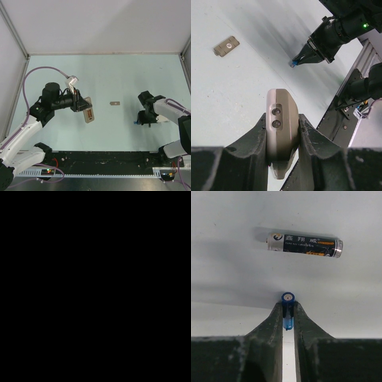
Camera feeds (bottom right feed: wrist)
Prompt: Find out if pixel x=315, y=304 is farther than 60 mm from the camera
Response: yes

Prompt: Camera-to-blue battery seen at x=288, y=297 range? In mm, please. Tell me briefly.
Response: Roughly 137 mm from the viewpoint.

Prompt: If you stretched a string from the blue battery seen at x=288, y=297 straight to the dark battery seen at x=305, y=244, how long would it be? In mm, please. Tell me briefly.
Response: Approximately 54 mm.

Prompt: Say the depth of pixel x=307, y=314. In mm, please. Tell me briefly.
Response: Approximately 157 mm.

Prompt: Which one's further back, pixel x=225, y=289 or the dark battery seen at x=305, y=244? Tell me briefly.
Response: Pixel x=225, y=289 lies farther out.

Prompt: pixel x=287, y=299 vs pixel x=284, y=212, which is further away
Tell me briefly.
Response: Pixel x=287, y=299 is more distant.

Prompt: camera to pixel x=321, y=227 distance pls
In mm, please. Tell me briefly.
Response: The depth is 94 mm.

